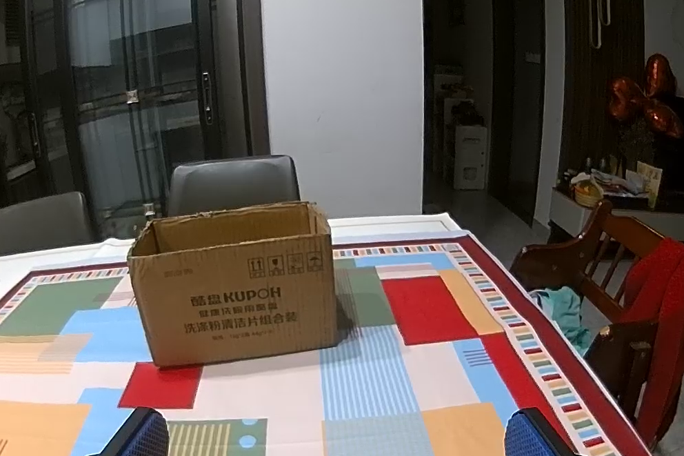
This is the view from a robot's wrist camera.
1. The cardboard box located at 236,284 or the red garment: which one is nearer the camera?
The cardboard box.
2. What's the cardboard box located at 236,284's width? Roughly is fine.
Approximately 0.23 m.
